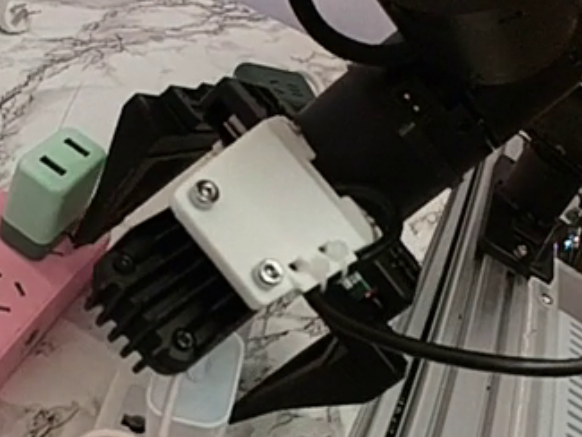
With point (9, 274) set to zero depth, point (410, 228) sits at 20.6 cm.
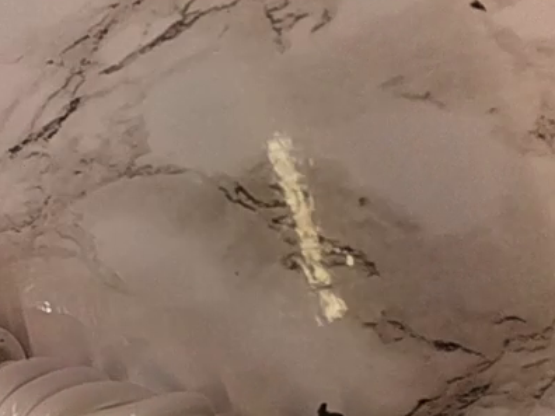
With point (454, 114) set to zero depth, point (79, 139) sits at 2.1 cm.
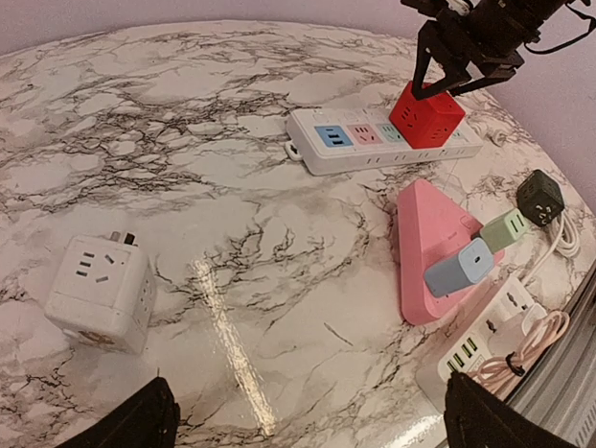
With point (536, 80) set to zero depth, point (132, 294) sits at -42.6 cm.
